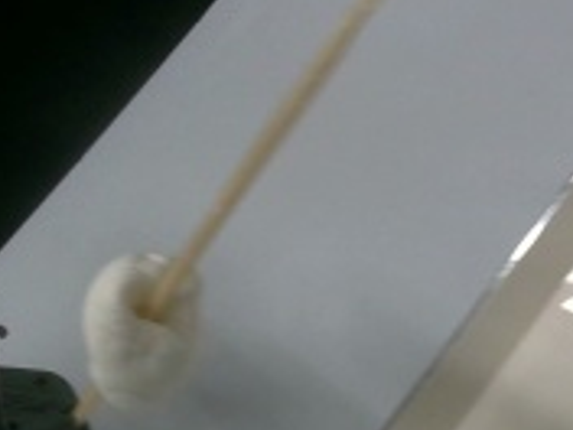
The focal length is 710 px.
Given 0.1 m, is pixel column 548, row 21 nearer the camera than that? Write 1 for yes and 0 for no.
0
Given 0.5 m, is pixel column 47, row 245 nearer the camera than that? Write 1 for yes and 0 for no.
1
Given 0.4 m, is pixel column 545, row 99 nearer the camera than that? Write 1 for yes and 0 for no.
1
Given 0.2 m, is pixel column 252, row 105 nearer the camera than that? Write 1 for yes and 0 for no.
0
Given 0.7 m, is pixel column 161, row 174 nearer the camera than that? Write 1 for yes and 0 for no.
1
Given 0.2 m, is pixel column 340, row 60 nearer the camera than that? Write 1 for yes and 0 for no.
0
Tell me the distance from the viewpoint to pixel column 320, row 161. [m]
0.325 m
